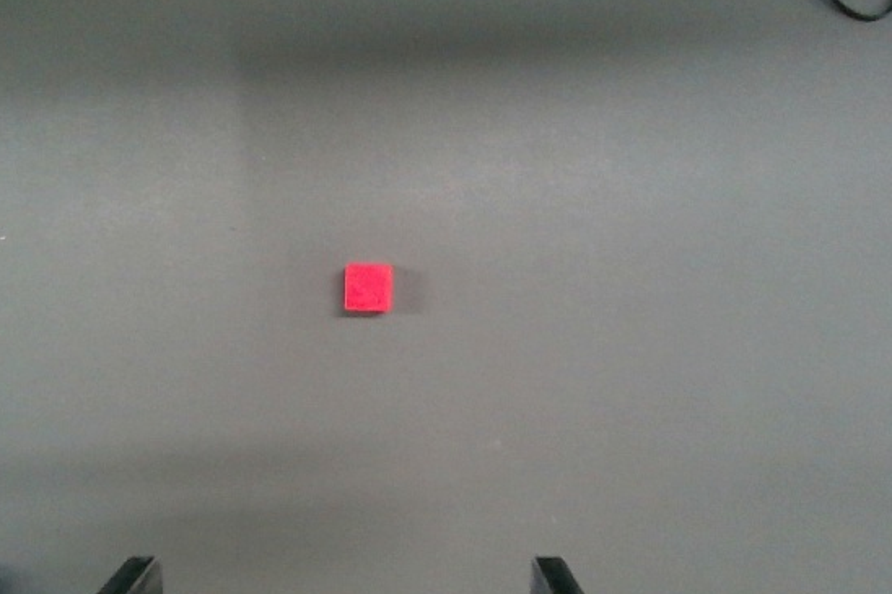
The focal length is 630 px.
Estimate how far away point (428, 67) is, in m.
0.503
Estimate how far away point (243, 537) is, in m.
0.563
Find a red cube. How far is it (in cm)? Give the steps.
Position in the image: (368, 282)
Edge pixels: (367, 264), (367, 311)
Apparent size = 311 - 264 = 47 px
Real size: about 3.9 cm
Depth = focal length * real size / apparent size = 630 * 3.9 / 47 = 52.3 cm
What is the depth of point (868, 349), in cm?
53.0
